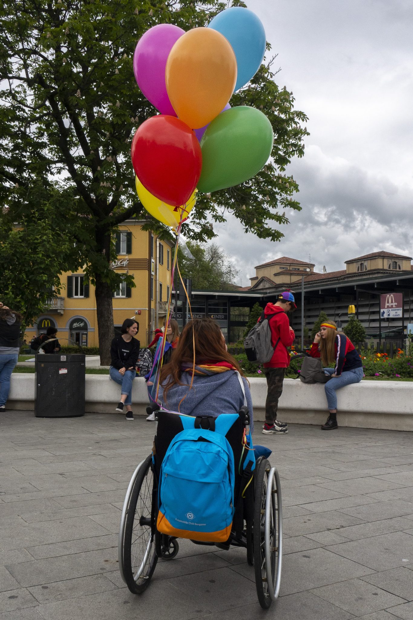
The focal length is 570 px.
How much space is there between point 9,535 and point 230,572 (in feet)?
5.22

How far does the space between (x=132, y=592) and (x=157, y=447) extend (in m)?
0.76

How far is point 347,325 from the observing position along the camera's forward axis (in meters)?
32.8

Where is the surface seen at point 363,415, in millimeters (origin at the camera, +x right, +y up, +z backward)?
(2438, -1629, -8906)

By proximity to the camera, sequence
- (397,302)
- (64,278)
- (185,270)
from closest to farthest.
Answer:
(397,302)
(64,278)
(185,270)

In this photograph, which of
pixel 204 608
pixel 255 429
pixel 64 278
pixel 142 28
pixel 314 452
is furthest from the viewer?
pixel 64 278

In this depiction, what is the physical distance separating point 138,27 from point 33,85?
3.45 meters

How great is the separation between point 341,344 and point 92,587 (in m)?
5.88

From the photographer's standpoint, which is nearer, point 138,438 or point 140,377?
point 138,438

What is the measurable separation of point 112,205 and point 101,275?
2.14 m

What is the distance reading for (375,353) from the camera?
55.2 ft

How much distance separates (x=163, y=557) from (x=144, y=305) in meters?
44.6

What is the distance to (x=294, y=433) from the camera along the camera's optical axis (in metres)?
8.43

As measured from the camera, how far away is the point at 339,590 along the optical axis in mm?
3180

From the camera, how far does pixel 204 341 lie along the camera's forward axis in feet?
10.8

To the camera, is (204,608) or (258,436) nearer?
(204,608)

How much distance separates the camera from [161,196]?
4688mm

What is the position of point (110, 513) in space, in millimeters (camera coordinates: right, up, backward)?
(-746, -1585, -4484)

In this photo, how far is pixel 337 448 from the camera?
287 inches

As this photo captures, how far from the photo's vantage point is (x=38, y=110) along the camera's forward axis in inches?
657

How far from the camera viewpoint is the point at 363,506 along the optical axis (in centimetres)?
480

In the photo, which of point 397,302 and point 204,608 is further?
point 397,302

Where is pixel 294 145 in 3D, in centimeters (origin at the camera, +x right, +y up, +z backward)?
(258, 481, -1680)
